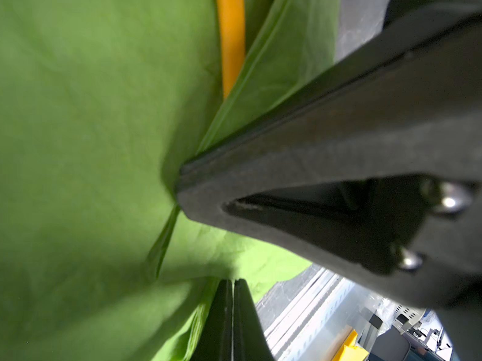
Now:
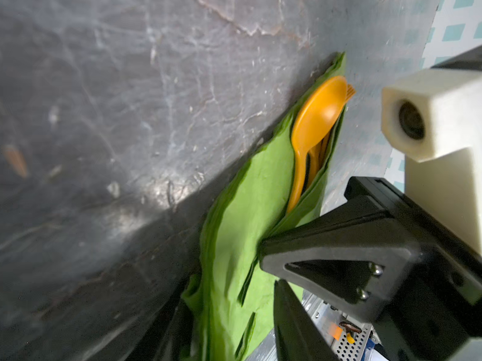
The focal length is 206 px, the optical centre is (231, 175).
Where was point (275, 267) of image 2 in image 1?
[206, 212]
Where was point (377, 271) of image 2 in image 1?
[450, 201]
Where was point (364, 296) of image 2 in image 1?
[410, 262]
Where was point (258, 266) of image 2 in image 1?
[182, 214]
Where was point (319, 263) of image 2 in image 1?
[315, 197]
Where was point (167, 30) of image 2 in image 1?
out of view
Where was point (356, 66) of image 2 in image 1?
out of view
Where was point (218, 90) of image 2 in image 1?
out of view
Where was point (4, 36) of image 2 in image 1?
out of view
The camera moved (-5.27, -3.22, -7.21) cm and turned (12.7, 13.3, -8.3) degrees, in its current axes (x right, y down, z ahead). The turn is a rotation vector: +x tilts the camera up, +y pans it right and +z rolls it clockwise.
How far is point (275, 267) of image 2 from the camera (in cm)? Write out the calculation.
Match in image 1: (206, 212)
Lens distortion: small, but non-square pixels can throw off triangulation
Estimated depth ≈ 13.0 cm
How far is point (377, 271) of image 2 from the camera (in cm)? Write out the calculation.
Match in image 1: (450, 201)
Lens distortion: small, but non-square pixels can throw off triangulation
Estimated depth ≈ 11.3 cm
